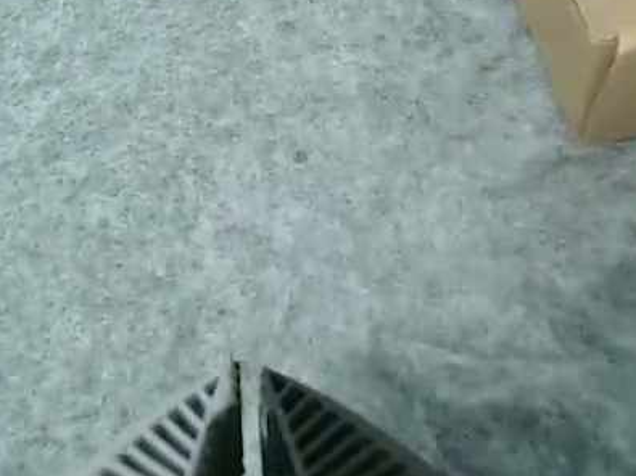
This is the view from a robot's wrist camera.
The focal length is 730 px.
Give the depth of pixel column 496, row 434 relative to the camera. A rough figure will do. In camera coordinates, pixel column 496, row 434 has a depth of 16 cm.
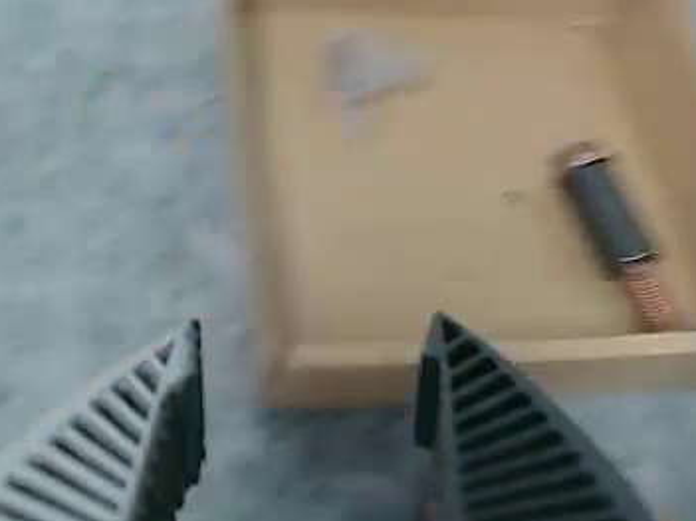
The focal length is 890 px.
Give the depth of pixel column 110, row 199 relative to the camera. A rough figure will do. In camera coordinates, pixel column 110, row 199 has a depth of 26 cm.
